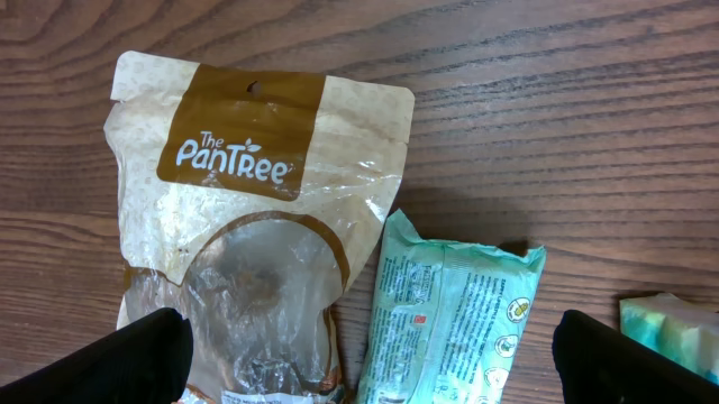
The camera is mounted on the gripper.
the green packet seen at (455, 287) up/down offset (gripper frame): 3.7 cm down
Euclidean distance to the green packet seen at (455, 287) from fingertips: 8.5 cm
